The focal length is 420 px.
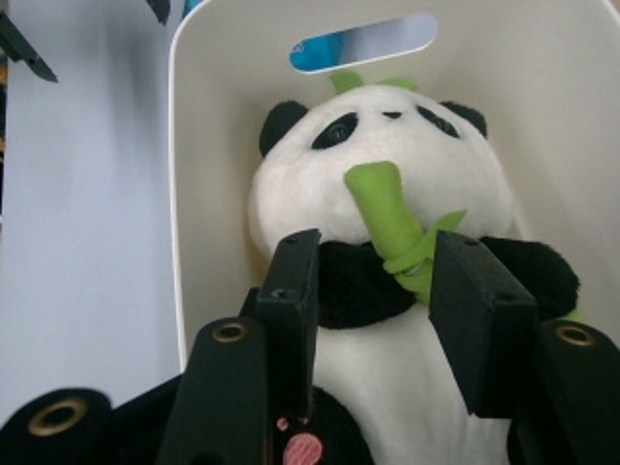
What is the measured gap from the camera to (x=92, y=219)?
0.34m

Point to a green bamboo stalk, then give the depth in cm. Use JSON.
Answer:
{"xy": [386, 208], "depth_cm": 14.4}

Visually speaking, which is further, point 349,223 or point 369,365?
point 349,223

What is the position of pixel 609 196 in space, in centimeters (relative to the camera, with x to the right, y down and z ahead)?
(13.8, -1.7, 18.5)

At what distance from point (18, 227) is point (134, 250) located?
105 millimetres

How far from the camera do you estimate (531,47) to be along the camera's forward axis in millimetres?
214

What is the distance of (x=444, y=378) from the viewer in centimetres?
15.2

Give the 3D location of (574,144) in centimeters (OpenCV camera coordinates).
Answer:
(13.2, -4.4, 20.2)

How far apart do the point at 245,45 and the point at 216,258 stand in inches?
4.38

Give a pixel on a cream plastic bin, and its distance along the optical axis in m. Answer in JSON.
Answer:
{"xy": [216, 146], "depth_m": 0.206}

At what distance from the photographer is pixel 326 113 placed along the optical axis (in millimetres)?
210

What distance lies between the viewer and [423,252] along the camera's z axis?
137 mm

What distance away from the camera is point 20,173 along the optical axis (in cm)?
36.3

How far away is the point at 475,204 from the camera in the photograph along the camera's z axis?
185 millimetres

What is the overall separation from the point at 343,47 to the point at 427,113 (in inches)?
7.49

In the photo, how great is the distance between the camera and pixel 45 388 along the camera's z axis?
0.29m

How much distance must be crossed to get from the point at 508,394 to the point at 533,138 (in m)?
0.21

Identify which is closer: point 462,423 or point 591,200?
point 462,423

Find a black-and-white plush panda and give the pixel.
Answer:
[380,154]

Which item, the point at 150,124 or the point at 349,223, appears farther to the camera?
the point at 150,124
